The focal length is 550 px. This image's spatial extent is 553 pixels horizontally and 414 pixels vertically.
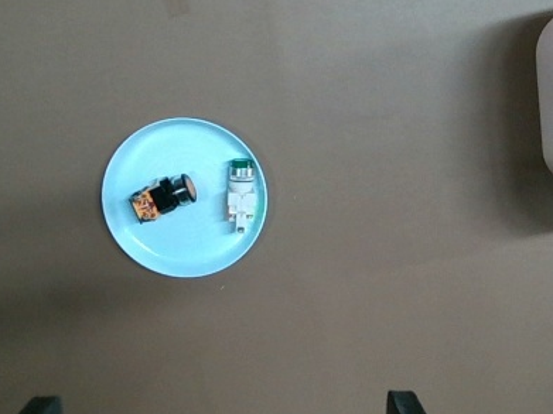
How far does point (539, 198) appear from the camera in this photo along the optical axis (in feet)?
2.157

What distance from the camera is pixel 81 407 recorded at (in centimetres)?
68.8

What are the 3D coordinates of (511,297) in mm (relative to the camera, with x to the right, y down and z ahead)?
(292, 112, 687)

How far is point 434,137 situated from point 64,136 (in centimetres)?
41.9

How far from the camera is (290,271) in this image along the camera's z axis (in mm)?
661

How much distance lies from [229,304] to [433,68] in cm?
36.2

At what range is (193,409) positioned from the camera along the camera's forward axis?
0.698m

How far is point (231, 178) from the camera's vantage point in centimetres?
60.4

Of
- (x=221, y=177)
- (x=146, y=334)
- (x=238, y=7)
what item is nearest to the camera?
(x=238, y=7)

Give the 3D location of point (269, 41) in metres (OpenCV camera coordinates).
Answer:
(-0.008, -0.180, 0.594)

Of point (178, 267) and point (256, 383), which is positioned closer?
point (178, 267)

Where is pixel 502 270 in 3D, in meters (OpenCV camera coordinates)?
(0.277, 0.078, 0.678)

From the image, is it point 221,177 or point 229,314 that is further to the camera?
point 229,314

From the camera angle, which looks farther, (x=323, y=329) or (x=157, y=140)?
(x=323, y=329)

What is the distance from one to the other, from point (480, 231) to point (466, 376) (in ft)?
0.641

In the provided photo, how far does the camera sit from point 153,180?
2.033ft

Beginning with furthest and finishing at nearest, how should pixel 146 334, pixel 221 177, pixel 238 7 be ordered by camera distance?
pixel 146 334
pixel 221 177
pixel 238 7

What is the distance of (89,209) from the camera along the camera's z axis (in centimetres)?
62.6

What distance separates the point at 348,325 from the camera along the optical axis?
0.683 metres

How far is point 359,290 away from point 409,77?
0.847ft

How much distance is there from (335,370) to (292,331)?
8.0cm

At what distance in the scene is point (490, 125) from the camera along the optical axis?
632mm

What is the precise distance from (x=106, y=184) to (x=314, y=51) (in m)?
0.274
